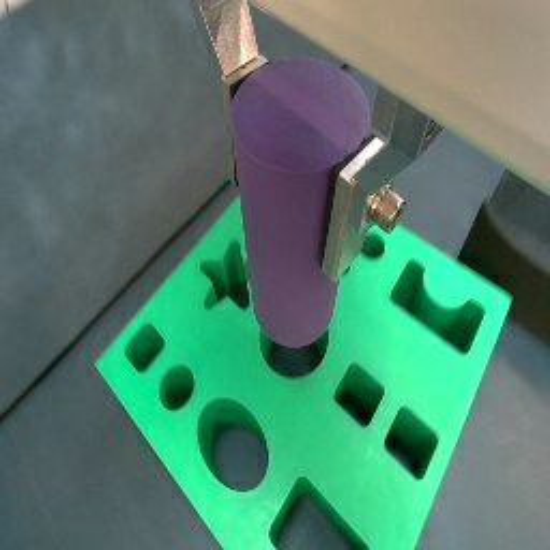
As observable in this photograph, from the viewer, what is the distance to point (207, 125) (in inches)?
15.19

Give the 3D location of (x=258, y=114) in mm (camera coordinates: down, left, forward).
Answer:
(-43, 3, 119)

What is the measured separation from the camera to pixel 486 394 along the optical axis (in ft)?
0.89

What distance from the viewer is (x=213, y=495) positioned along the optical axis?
0.21 meters

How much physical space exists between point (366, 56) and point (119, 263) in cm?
32.4

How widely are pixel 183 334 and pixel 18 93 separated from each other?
0.736 ft

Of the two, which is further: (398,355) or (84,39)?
(84,39)

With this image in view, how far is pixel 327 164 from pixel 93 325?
1.006 ft

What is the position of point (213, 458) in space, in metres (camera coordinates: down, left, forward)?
(0.106, 0.043, 0.262)

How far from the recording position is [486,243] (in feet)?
0.91

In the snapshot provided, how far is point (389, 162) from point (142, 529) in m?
0.26

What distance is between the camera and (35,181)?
1.002ft

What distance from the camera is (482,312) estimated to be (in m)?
0.25

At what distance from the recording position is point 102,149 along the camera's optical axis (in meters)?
0.33

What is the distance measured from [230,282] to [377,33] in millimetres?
260

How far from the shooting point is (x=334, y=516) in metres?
0.21

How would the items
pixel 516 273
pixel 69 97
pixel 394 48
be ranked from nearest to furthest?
pixel 394 48 < pixel 516 273 < pixel 69 97

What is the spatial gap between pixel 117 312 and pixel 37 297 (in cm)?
6.9

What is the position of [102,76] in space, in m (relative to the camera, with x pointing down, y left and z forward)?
(-0.150, 0.165, 0.330)

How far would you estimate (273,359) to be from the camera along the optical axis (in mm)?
295

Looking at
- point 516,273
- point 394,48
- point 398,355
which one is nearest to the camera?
point 394,48

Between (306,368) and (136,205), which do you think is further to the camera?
(136,205)

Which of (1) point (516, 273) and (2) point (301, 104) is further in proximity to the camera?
(1) point (516, 273)
